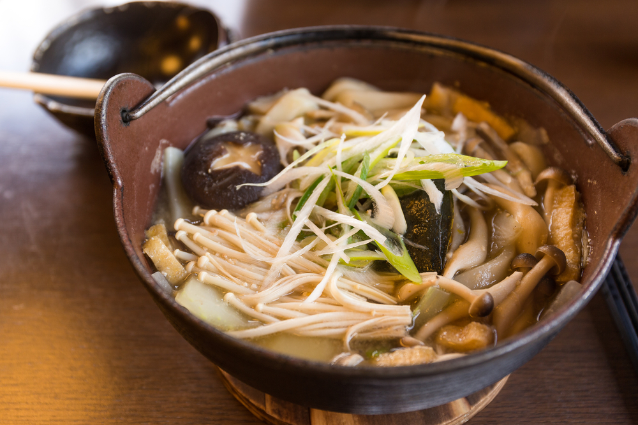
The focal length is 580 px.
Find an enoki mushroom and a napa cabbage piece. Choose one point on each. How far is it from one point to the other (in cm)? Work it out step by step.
Enoki mushroom: at (288, 295), depth ≈ 24.2 cm
Napa cabbage piece: at (210, 305), depth ≈ 22.9 cm
Gap across the image ≈ 3.0 cm
Depth gap = 24.2 - 22.9 = 1.3 cm
Straight-line distance = √(gap across the image² + depth gap²) = √(3.0² + 1.3²) = 3.3 cm
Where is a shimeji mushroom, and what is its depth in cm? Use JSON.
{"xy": [466, 306], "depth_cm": 23.1}
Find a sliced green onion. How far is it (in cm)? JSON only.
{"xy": [394, 251], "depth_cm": 23.7}
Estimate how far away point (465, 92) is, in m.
0.31
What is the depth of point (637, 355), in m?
0.26
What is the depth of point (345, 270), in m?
0.24
